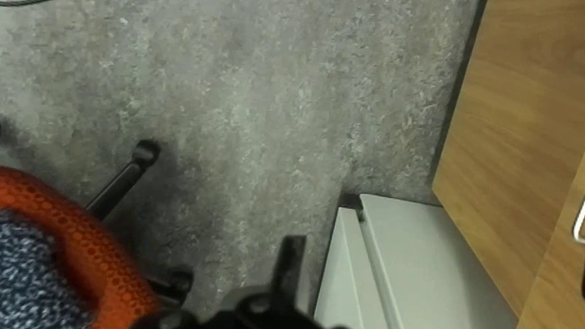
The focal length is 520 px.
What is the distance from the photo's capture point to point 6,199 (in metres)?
0.768

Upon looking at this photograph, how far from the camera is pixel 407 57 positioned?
116.3 centimetres

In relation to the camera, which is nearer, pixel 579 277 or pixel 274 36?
pixel 579 277

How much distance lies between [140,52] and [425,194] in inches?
29.43

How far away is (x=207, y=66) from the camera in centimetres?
120.2

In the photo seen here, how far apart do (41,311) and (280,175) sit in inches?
26.02

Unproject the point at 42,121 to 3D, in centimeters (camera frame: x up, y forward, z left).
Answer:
(9.8, 127.0, 57.7)

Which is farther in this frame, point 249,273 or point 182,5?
point 249,273

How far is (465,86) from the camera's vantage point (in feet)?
3.378

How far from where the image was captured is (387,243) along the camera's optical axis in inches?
39.29

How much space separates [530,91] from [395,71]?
0.482 m

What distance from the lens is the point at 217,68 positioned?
3.939 ft

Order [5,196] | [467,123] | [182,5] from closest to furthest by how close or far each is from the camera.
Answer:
[5,196]
[467,123]
[182,5]

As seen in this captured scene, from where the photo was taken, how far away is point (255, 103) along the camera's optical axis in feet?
4.007

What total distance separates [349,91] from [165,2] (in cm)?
44.3

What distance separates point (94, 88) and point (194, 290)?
56.6cm

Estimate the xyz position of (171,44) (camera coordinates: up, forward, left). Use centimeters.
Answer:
(26.6, 119.2, 26.6)

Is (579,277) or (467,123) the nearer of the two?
(579,277)

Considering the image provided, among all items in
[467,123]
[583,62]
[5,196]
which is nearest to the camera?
[583,62]

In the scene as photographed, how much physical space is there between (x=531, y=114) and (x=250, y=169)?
0.727 metres

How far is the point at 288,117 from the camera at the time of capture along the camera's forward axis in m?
1.227

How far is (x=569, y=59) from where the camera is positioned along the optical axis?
2.050ft

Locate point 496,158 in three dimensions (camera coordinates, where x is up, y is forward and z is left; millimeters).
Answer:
(9, 797, -327)
